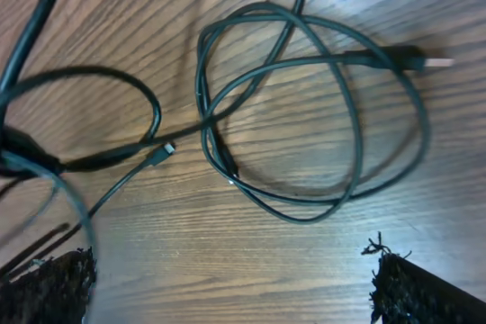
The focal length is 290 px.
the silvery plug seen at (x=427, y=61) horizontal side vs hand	Right.
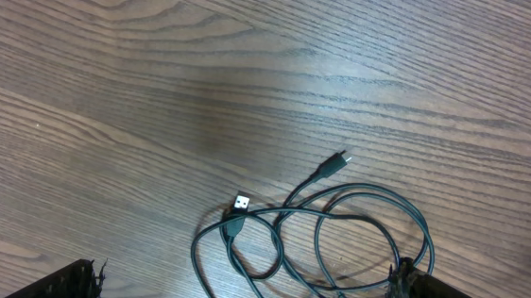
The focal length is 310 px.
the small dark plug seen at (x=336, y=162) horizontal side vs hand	Right.
